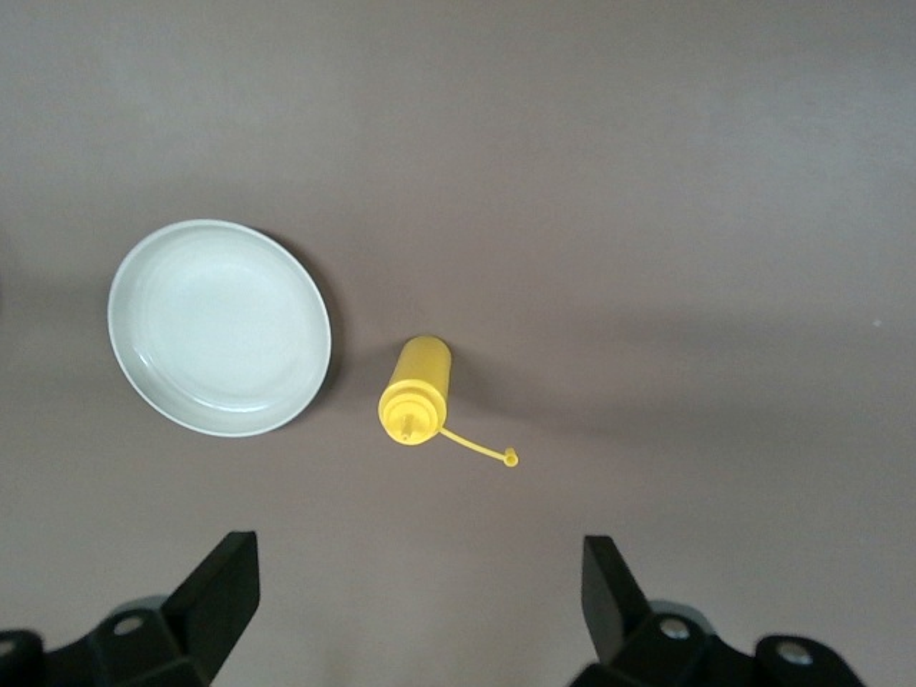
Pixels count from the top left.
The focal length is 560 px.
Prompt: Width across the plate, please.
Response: around 0.196 m

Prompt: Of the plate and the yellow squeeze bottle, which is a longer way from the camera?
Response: the plate

